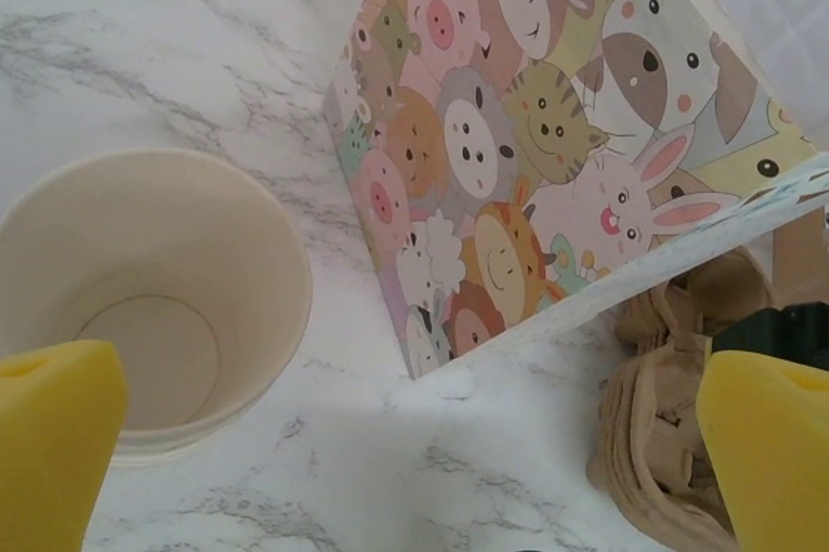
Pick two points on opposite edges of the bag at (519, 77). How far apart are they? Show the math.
Actual span ≈ 26.3 cm
Edges: (334, 140), (750, 1)
Apparent span = √((750 − 334)² + (140 − 1)²) = 439 px
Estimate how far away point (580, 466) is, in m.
0.379
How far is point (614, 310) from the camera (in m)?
0.450
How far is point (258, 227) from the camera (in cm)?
19.5
